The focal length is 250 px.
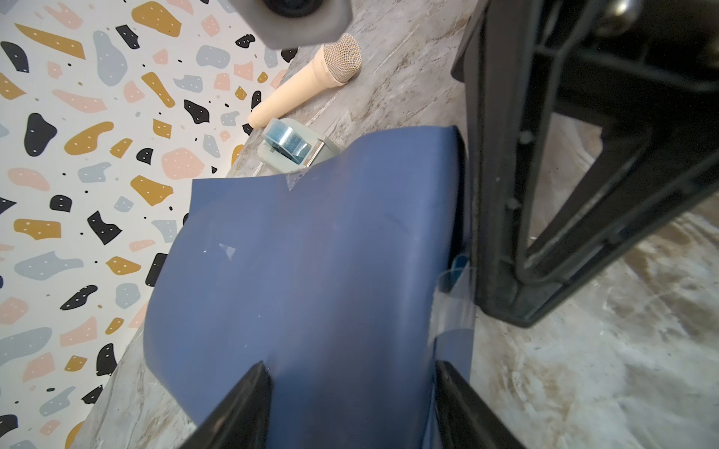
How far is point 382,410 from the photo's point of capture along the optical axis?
0.070 m

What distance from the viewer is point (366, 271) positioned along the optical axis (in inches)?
3.43

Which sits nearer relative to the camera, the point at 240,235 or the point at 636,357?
the point at 636,357

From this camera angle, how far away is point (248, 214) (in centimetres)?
16.3

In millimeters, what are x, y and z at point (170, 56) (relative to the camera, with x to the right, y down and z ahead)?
(-305, -281, 418)

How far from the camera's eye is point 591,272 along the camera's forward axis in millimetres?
66

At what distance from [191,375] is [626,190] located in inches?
7.33

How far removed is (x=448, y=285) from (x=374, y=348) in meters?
0.031

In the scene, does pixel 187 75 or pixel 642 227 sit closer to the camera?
pixel 642 227

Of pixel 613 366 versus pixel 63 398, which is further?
pixel 63 398

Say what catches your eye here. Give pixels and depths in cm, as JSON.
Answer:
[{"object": "peach toy microphone", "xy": [311, 83], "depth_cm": 33.9}, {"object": "paper", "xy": [311, 272], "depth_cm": 10.5}, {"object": "grey tape dispenser", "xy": [291, 150], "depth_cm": 24.7}]

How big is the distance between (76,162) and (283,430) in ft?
1.604

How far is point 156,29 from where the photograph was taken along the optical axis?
0.402 meters

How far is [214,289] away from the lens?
150mm

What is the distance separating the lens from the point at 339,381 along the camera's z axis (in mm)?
78

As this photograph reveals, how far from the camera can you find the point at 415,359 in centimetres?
7.2

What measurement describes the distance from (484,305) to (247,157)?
44.6 centimetres

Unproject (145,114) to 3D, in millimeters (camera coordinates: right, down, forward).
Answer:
(-336, -185, 404)
